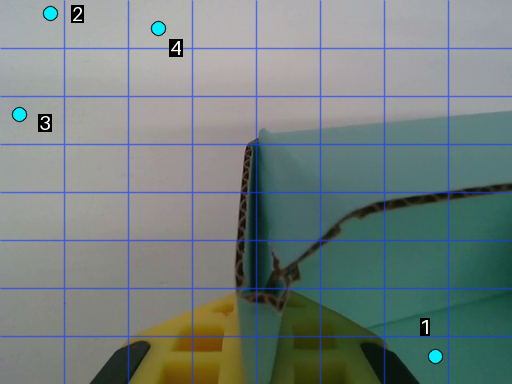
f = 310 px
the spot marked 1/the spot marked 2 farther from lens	The spot marked 2
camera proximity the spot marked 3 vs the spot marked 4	The spot marked 3
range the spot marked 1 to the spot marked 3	240 mm
